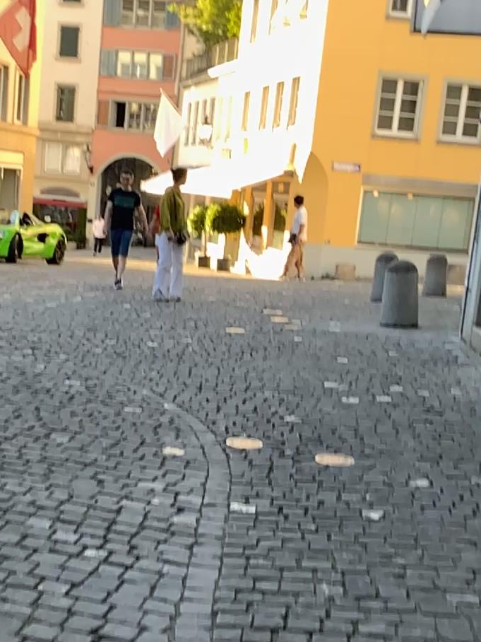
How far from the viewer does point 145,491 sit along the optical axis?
4612mm

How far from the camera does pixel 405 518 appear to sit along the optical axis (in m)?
4.44

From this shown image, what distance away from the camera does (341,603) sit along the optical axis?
11.5 ft

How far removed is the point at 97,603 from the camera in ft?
11.0

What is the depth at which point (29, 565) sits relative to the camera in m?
3.60

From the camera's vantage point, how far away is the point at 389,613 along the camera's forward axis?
344cm
